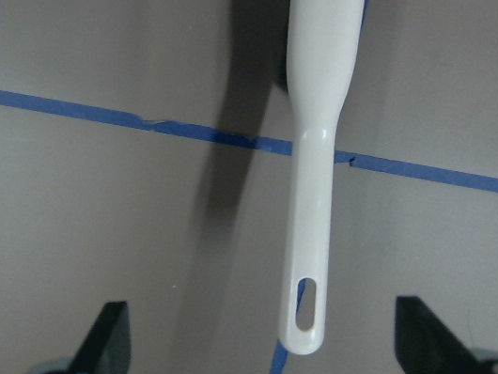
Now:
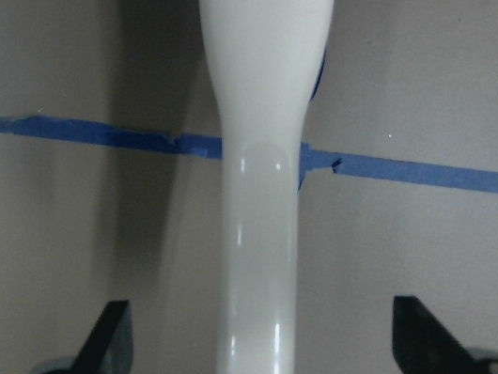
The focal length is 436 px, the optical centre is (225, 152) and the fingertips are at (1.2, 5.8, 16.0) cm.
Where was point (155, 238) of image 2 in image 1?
[233, 206]
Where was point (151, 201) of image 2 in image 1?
[233, 180]
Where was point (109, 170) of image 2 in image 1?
[209, 158]
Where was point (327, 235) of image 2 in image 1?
[345, 209]
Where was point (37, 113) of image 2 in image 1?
[170, 118]
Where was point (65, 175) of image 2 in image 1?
[182, 159]
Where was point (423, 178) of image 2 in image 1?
[407, 172]
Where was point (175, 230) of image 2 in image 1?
[246, 201]
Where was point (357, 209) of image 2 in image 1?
[365, 191]
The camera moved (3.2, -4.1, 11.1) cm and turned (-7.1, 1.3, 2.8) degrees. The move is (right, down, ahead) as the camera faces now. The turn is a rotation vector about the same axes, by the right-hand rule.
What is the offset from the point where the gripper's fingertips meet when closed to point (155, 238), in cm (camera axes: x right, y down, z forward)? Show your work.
Same point in image 1: (233, 206)
Lens distortion: small
Corrected for the turn = (233, 206) rotated by (7.1, -1.3, -2.8) degrees = (224, 152)
Shift in y = 152 − 238 = -86 px
Pixels from centre = 152 − 152 = 0 px
Depth = (focal length × move down − pixels from centre × move ahead) ÷ shift = (436 × (-4.1) − 0 × 11.1) ÷ (-86) = (-1787.6 − 0) ÷ (-86) = -1787.6 ÷ (-86) = 20.8 cm
Right of the camera = (x − centre x) × depth ÷ focal length = (155 − 225) × 20.8 ÷ 436 = -3.3 cm
Down from the camera = (y − centre y) × depth ÷ focal length = (238 − 152) × 20.8 ÷ 436 = 4.1 cm
From the fingertips = (right, down, depth) − fingertips = (-3.3, 4.1, 20.8) − (1.2, 5.8, 16.0) = (-4.5, -1.7, 4.8) cm
Between the fingers? no
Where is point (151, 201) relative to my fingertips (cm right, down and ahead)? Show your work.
Same point in image 1: (233, 180)
Lens distortion: small
Corrected for the turn = (233, 180) rotated by (7.1, -1.3, -2.8) degrees = (223, 126)
Shift in y = 126 − 201 = -75 px
Pixels from centre = 126 − 152 = -26 px
Depth = (focal length × move down − pixels from centre × move ahead) ÷ shift = (436 × (-4.1) − (-26) × 11.1) ÷ (-75) = (-1787.6 − (-288.6)) ÷ (-75) = -1499 ÷ (-75) = 20.0 cm
Right of the camera = (x − centre x) × depth ÷ focal length = (151 − 225) × 20.0 ÷ 436 = -3.4 cm
Down from the camera = (y − centre y) × depth ÷ focal length = (201 − 152) × 20.0 ÷ 436 = 2.2 cm
From the fingertips = (right, down, depth) − fingertips = (-3.4, 2.2, 20.0) − (1.2, 5.8, 16.0) = (-4.6, -3.6, 4.0) cm
Between the fingers? no
